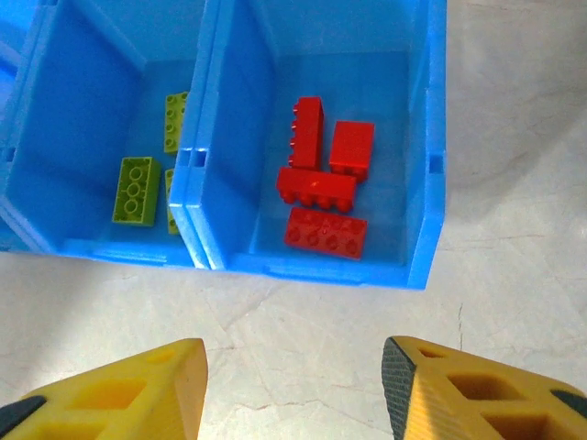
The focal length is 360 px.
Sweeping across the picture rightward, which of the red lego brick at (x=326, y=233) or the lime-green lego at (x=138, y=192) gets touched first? the lime-green lego
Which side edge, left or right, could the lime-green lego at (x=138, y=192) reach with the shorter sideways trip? left
